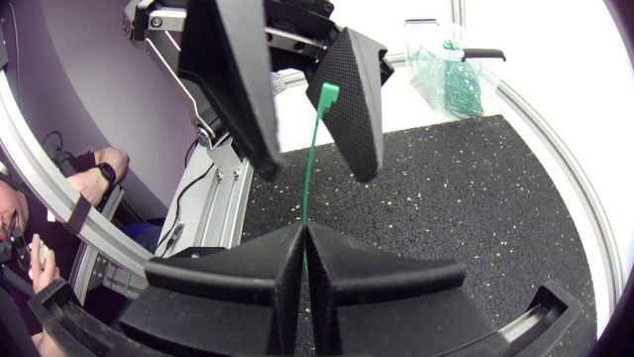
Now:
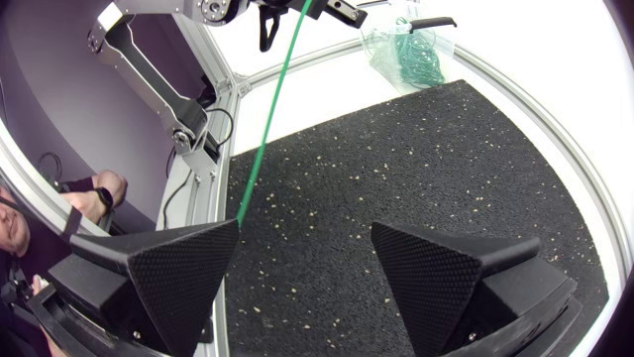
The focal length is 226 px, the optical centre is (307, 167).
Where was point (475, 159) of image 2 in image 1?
[505, 201]
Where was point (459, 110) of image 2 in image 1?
[495, 147]
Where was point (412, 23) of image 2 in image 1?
[465, 51]
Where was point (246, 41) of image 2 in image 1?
hidden
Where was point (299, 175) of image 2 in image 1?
[329, 190]
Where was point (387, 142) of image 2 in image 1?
[423, 170]
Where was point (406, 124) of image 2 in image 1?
[443, 154]
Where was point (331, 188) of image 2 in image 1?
[361, 210]
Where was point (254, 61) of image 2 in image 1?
hidden
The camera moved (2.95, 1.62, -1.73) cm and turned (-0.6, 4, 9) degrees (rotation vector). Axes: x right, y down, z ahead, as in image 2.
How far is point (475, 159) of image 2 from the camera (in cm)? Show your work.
Match in image 1: (505, 201)
Lens distortion: too large to triangulate
Depth by eye ~ 29.3 cm
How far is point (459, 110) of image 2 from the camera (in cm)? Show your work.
Match in image 1: (495, 147)
Lens distortion: too large to triangulate
Depth by eye ~ 36.8 cm
